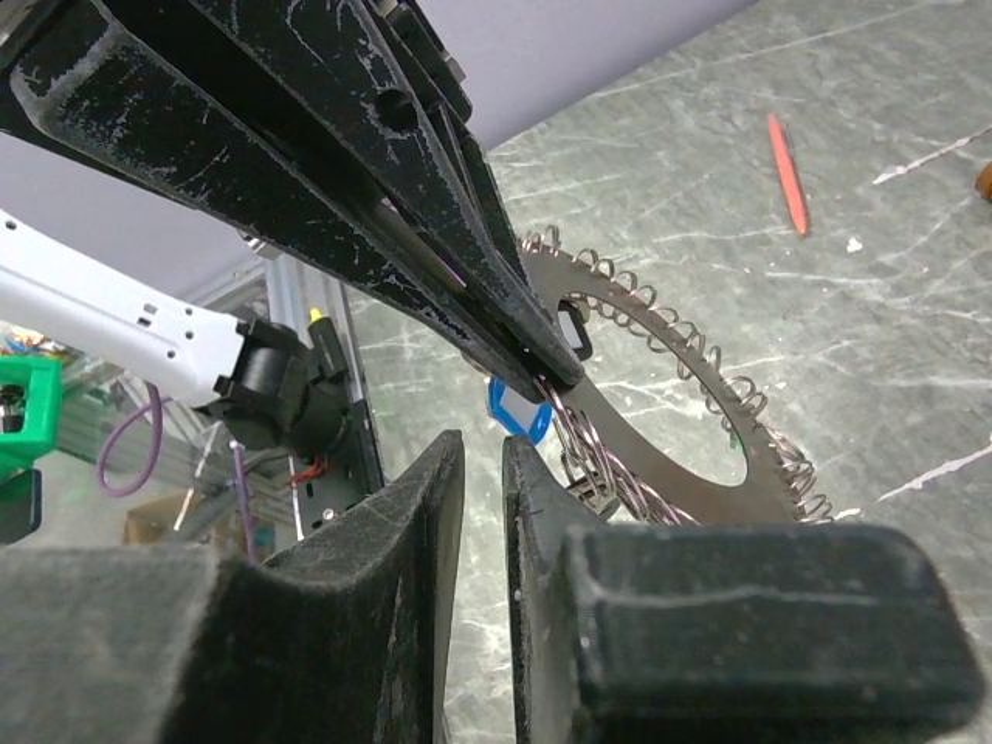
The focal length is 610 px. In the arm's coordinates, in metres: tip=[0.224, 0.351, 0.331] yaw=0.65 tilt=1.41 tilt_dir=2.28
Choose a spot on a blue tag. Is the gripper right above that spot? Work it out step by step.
Blue tag: pixel (521, 417)
Going straight down, the gripper lands at: (670, 613)
Gap right in the image ≈ -0.009 m
Gap up in the image ≈ 0.027 m
Image right, in the arm's axes = (cos(yaw), sin(yaw)) = (cos(0.65), sin(0.65)) = (0.796, 0.605)
Image up, in the arm's axes = (-sin(yaw), cos(yaw)) = (-0.605, 0.796)
Move = gap right * image right + gap up * image up = -0.009 * (0.796, 0.605) + 0.027 * (-0.605, 0.796) = (-0.023, 0.016) m
Target = tip + move = (0.224, 0.351) + (-0.023, 0.016) = (0.201, 0.367) m
Length of the move = sqrt((-0.023)^2 + 0.016^2) = 0.028 m
Lined up (within 0.02 m)? 0.028 >= 0.02, so no
